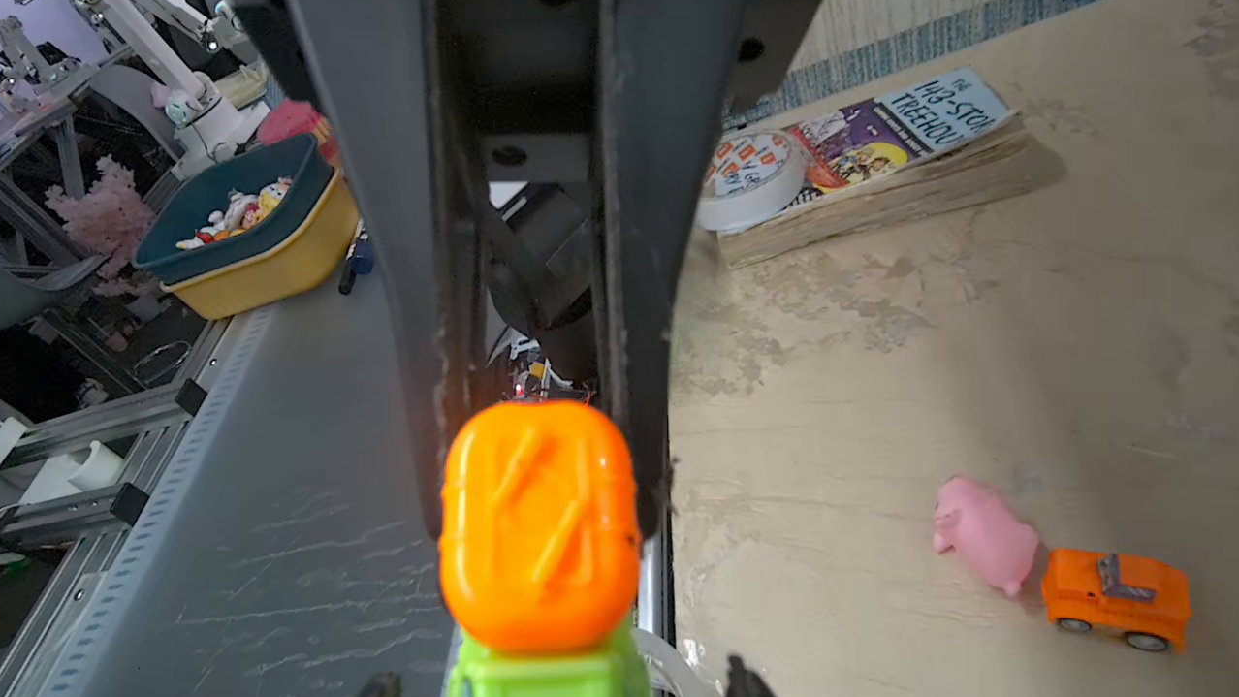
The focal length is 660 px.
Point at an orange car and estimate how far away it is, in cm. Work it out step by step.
Location: (1120, 592)
Edge pixels: (1109, 629), (1127, 555)
Span in the image = √((1127 - 1109)² + (629 - 555)²) = 76 px
True span ≈ 2.9 cm
Distance from the camera = focal length · true span / span in the image = 660 · 2.9 / 76 = 25.2 cm
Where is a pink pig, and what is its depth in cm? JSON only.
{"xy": [977, 524], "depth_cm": 28.4}
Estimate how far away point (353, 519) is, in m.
0.495
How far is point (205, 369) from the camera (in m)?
0.758
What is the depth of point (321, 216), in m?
0.736
